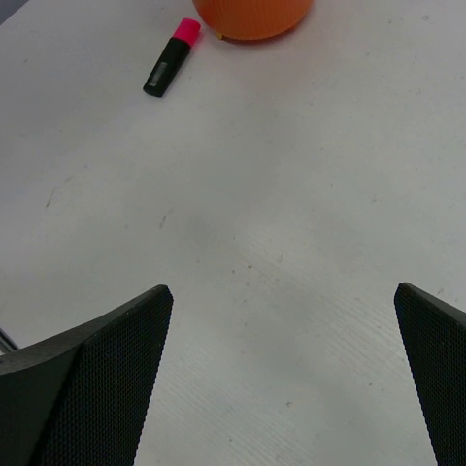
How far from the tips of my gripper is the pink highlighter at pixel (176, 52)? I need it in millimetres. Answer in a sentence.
The separation between the fingertips and the pink highlighter at pixel (176, 52) measures 387 millimetres.
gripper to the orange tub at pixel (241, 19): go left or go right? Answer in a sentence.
In this image, the orange tub at pixel (241, 19) sits on the gripper's left.
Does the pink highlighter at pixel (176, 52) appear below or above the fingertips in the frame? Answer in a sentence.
In the frame, the pink highlighter at pixel (176, 52) is above the fingertips.
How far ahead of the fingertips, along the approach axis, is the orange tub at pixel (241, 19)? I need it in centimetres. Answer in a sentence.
The remaining forward travel before the fingers are even with the orange tub at pixel (241, 19) is 35.1 centimetres.
